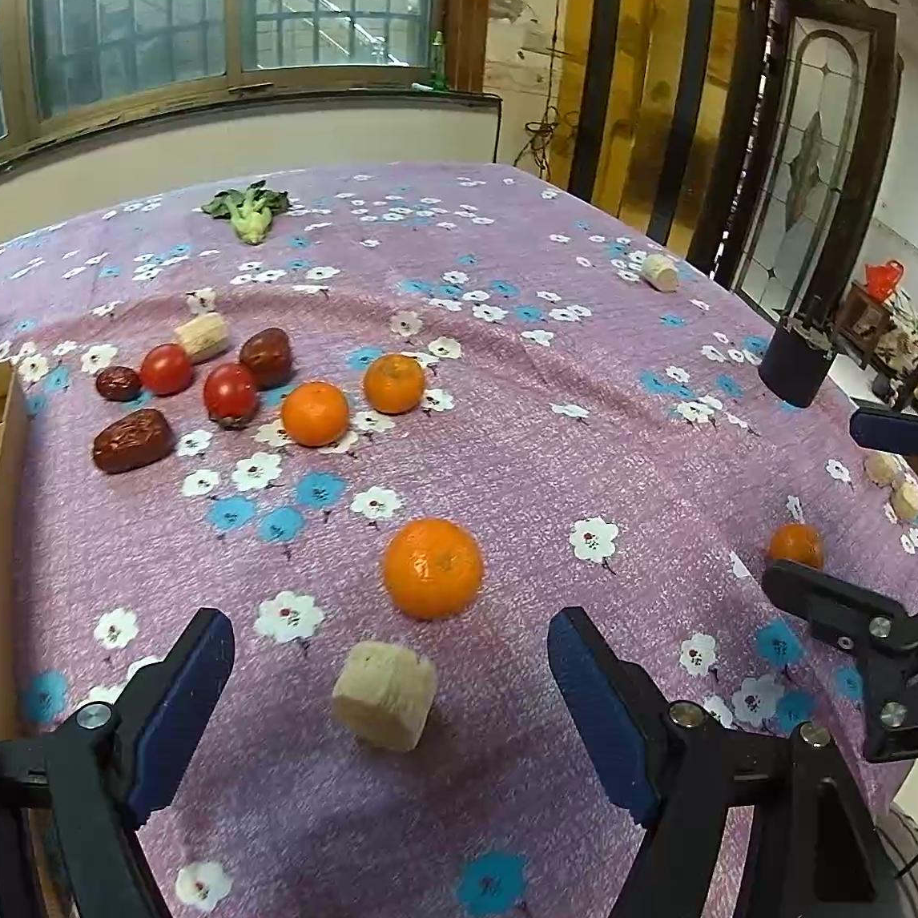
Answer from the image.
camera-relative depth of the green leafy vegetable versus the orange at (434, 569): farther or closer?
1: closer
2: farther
2

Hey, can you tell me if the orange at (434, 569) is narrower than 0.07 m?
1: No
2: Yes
2

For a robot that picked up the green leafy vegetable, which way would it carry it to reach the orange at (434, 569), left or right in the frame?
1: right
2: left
1

